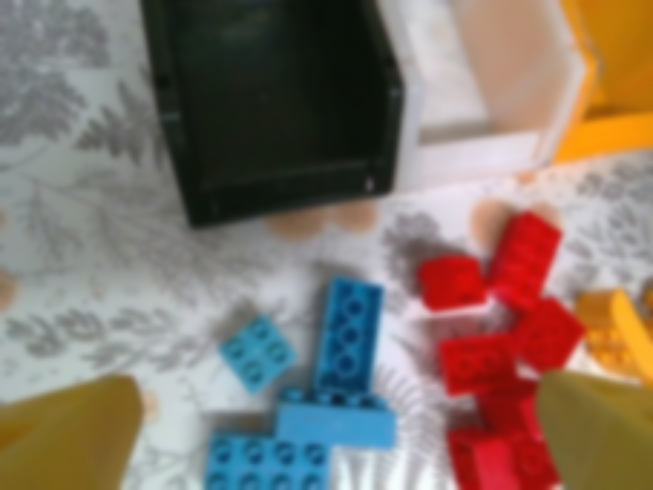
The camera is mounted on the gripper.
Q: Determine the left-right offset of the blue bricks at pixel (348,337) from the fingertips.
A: right 0.009 metres
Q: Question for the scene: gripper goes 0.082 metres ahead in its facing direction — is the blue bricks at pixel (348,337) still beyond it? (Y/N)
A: Y
